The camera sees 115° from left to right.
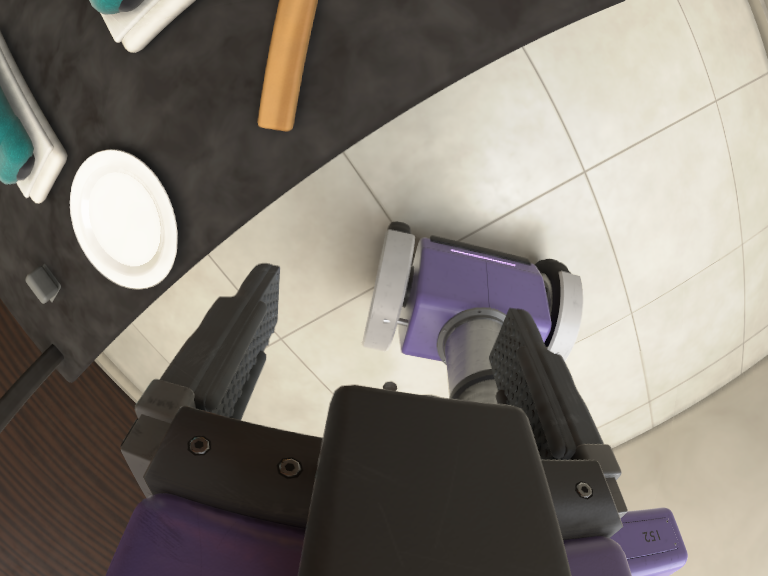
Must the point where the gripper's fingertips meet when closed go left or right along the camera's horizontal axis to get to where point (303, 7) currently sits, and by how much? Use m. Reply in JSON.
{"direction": "left", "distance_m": 0.068}

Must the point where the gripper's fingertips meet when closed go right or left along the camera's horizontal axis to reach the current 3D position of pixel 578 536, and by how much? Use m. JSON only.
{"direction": "right", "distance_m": 0.035}

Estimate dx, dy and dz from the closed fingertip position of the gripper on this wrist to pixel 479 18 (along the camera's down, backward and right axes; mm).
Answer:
(-234, -95, 76)

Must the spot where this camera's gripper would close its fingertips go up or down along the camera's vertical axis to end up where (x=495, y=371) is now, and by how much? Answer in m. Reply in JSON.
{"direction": "down", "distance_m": 0.024}

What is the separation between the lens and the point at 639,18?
74.7 cm

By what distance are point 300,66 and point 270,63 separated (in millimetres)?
26

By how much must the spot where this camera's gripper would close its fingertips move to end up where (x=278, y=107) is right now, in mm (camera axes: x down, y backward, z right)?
(-164, -132, -92)

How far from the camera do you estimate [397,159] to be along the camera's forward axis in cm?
104.6

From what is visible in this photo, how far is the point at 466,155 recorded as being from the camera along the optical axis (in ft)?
3.361

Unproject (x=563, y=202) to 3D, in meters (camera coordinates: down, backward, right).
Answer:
(-0.263, -1.064, 0.552)

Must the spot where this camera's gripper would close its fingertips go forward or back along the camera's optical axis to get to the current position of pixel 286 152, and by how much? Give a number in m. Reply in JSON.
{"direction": "forward", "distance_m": 0.165}

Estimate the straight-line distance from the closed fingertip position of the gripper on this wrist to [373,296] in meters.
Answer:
0.711

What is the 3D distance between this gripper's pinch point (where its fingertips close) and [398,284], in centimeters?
70.6

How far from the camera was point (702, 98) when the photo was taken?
0.825m

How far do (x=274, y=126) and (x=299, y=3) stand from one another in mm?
110

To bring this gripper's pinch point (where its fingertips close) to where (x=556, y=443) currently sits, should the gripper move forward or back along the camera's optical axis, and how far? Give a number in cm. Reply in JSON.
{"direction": "back", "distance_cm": 6.6}

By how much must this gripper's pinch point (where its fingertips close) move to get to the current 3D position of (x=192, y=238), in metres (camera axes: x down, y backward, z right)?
(-0.064, -0.213, -0.208)

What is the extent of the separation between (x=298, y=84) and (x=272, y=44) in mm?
43

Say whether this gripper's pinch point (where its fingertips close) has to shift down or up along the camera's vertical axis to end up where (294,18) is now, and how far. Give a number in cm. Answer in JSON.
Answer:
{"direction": "up", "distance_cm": 23.1}

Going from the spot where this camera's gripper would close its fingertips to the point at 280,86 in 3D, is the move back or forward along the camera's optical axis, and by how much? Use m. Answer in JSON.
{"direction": "forward", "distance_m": 0.123}
